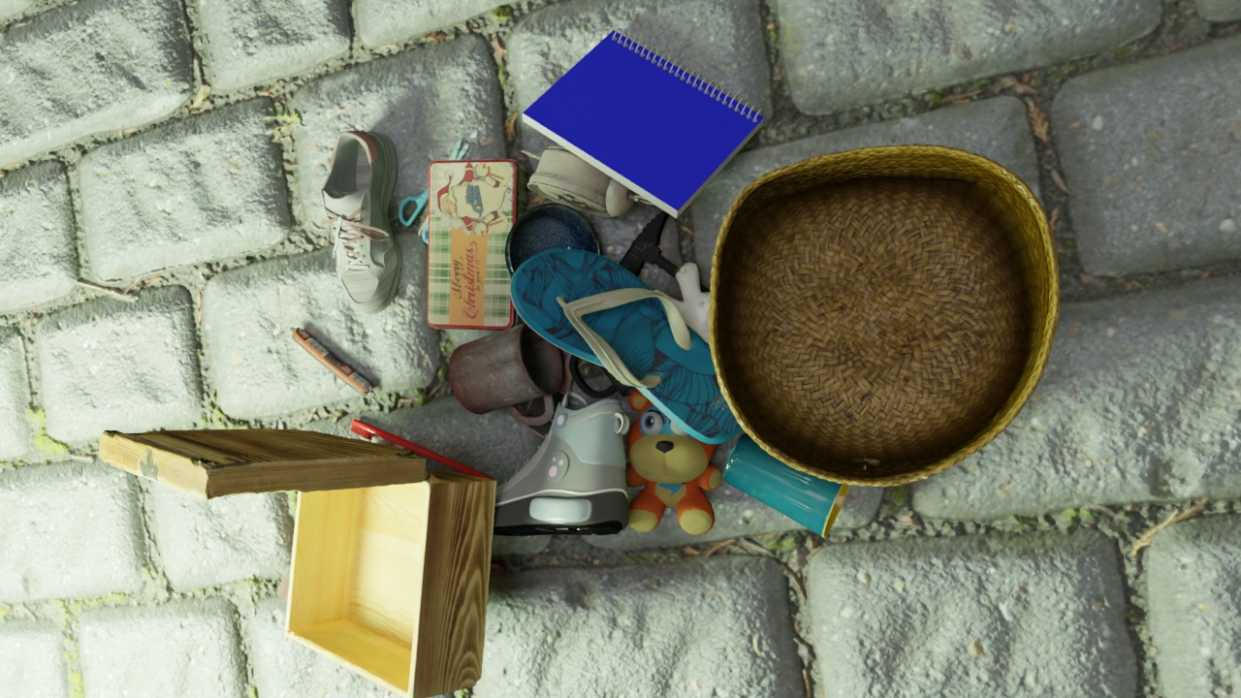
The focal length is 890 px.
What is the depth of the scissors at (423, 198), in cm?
111.9
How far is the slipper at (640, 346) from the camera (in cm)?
93.2
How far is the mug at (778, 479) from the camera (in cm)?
95.0
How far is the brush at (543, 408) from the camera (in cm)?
106.3
